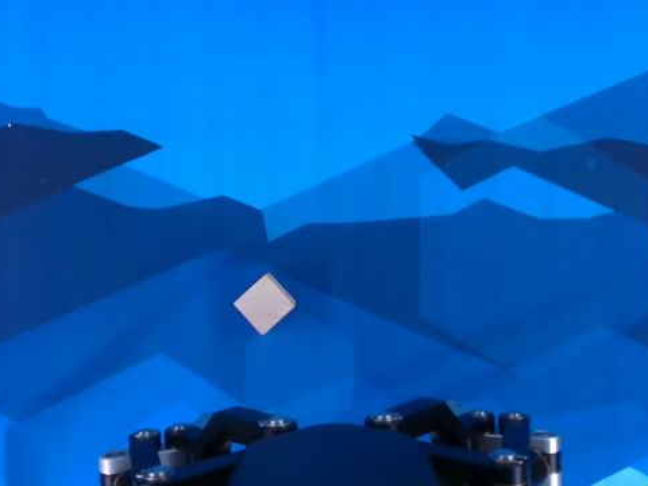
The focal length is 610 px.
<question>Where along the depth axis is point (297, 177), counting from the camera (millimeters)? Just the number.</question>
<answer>446</answer>
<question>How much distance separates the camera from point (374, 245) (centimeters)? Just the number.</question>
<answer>44.6</answer>
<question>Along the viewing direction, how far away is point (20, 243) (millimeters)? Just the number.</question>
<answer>446</answer>
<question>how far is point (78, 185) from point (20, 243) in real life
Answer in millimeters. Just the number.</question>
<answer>59</answer>
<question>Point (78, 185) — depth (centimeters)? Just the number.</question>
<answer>44.6</answer>
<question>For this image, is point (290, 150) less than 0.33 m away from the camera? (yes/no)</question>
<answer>no</answer>
